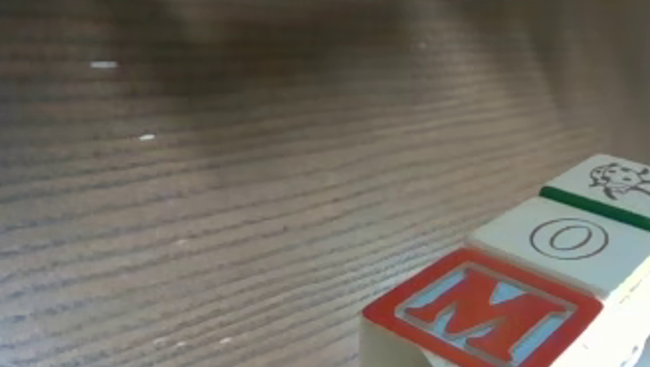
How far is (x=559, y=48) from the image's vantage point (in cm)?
28.0

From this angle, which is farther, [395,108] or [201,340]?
[395,108]

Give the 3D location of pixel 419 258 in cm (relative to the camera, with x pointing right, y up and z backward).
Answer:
(3.4, -2.7, -23.1)

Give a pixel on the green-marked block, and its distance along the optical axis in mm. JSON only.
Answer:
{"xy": [629, 187], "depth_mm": 132}

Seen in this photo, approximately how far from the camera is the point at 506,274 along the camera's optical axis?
0.11m

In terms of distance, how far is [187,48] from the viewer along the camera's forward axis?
0.15 metres

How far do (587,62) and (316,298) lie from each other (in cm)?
19.4

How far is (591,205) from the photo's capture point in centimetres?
12.8

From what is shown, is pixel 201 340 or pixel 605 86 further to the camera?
pixel 605 86

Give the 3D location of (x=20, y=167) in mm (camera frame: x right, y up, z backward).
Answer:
(-57, 3, -132)

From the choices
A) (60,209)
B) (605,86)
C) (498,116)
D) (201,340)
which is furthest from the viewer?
(605,86)

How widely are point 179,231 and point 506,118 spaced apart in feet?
0.50

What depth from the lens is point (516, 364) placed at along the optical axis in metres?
0.09

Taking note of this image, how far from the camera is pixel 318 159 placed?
187mm

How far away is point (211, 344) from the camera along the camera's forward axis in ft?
0.56

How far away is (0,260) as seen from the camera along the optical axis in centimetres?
13.2

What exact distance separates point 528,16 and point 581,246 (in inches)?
6.57

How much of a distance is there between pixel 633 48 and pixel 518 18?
13.4 centimetres
